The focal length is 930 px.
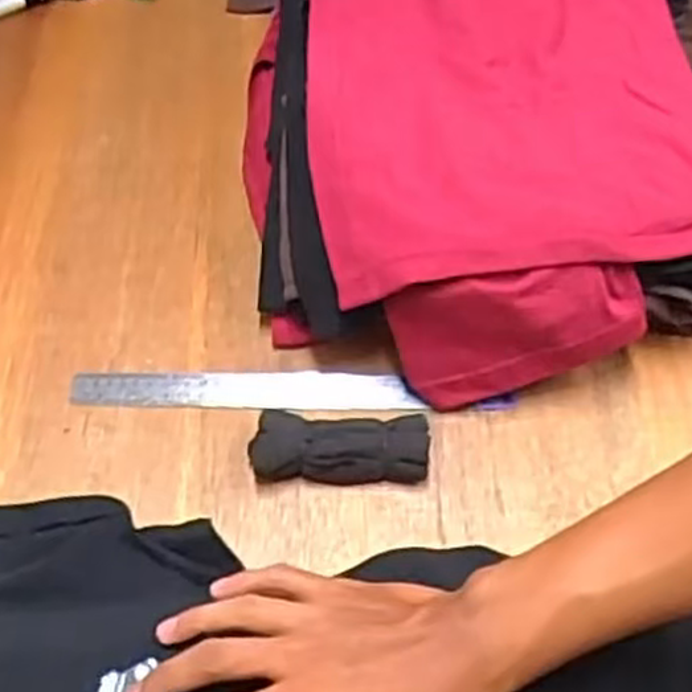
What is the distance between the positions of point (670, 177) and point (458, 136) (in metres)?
0.166

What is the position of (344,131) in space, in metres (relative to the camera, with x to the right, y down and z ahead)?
(-0.001, -0.164, 0.696)

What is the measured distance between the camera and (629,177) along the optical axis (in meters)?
0.697

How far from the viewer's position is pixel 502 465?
701mm

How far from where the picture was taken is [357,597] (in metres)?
0.518

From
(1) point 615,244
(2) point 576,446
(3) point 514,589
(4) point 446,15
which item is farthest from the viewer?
(4) point 446,15

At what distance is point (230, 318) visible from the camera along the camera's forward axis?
76.1cm

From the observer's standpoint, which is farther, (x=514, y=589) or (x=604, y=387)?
(x=604, y=387)

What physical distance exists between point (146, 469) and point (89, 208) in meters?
0.254

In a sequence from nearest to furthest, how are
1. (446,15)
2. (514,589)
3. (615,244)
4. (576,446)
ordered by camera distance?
(514,589) < (615,244) < (576,446) < (446,15)

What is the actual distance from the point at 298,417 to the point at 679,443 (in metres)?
0.290

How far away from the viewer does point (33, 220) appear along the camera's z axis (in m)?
0.812

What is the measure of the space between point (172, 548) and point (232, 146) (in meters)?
0.382

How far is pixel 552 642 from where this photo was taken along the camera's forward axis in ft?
1.527

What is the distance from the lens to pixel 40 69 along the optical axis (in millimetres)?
884

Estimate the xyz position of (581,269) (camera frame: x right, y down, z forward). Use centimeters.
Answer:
(16.5, -5.5, 64.5)

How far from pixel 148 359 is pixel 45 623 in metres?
0.225

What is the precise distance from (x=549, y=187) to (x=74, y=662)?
0.436 metres

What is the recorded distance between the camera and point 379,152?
27.02 inches

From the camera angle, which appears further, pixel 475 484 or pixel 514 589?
pixel 475 484

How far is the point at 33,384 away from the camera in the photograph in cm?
73.1

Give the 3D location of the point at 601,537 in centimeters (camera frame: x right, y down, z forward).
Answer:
(12.6, 9.2, 47.0)
